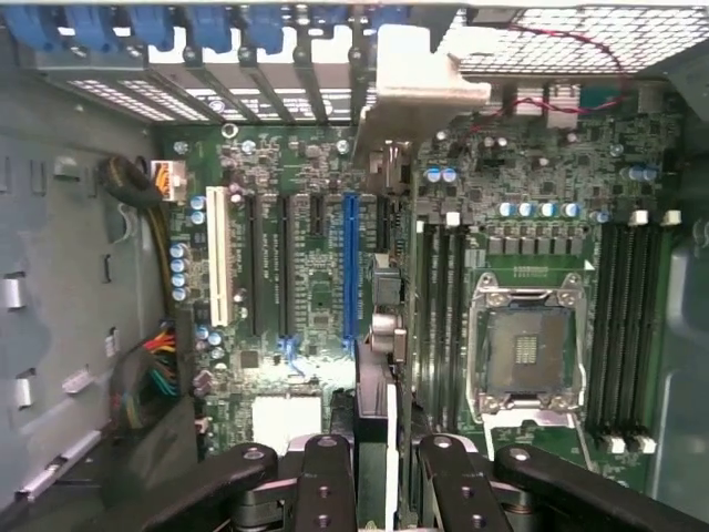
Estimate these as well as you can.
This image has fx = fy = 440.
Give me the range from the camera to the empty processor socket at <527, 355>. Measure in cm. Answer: About 28.5 cm.
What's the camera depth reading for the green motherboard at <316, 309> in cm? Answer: The camera is 28.1 cm from the green motherboard at <316, 309>.
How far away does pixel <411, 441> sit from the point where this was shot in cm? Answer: It's about 11.4 cm away.
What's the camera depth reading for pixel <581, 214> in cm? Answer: Pixel <581, 214> sits about 27.4 cm away.
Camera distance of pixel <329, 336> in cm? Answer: About 28.4 cm from the camera.
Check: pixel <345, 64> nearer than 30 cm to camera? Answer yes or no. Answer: Yes
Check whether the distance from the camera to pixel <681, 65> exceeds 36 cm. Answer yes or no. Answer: No
